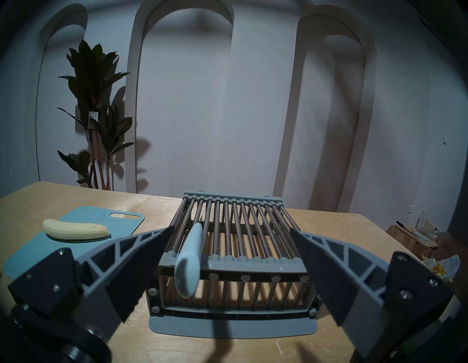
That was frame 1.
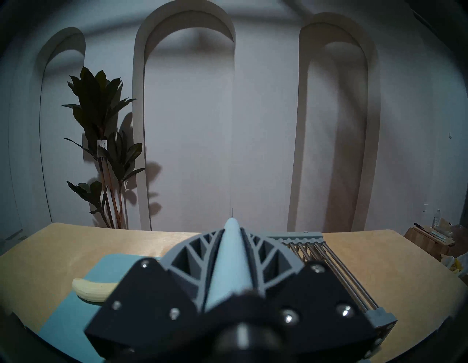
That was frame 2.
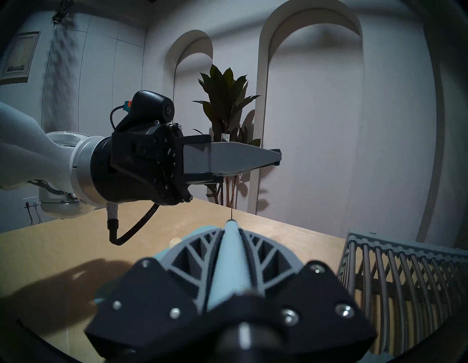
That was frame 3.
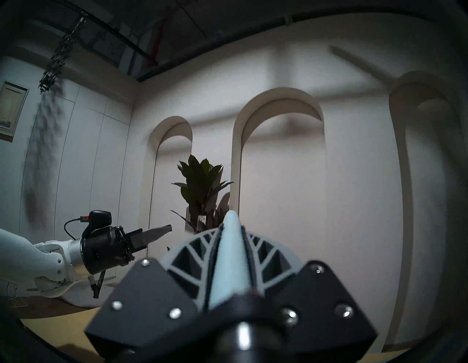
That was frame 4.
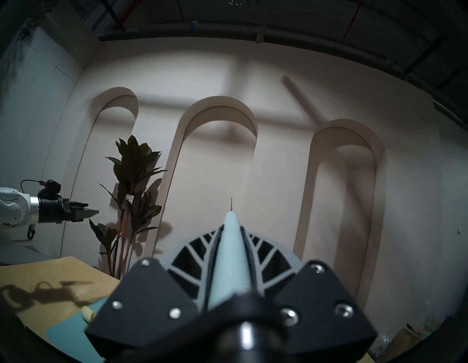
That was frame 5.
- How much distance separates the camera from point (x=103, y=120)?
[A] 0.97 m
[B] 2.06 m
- B
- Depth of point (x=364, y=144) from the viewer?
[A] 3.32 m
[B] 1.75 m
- B
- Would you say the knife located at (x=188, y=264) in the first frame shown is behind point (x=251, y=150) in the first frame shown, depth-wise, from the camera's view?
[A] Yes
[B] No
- B
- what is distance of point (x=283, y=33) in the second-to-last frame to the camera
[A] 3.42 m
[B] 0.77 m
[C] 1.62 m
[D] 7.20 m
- C
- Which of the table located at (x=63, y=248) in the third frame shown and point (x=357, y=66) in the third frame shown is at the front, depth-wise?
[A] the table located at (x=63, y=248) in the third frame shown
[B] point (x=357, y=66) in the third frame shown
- A
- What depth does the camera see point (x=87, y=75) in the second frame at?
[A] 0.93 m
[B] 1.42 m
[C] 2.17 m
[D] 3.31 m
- A
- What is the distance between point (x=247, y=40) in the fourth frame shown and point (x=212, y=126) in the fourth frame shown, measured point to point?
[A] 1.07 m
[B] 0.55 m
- A
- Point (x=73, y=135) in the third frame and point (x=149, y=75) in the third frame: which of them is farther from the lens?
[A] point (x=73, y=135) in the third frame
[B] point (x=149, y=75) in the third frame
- B
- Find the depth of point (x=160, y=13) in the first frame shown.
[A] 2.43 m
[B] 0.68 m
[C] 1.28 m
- C
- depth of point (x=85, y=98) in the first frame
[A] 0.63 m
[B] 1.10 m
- B
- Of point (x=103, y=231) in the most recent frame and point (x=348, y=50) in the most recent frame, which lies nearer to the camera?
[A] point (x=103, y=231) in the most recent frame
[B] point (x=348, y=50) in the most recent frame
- A
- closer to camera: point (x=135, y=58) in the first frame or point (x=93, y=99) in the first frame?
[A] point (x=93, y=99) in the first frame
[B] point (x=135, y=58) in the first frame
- A
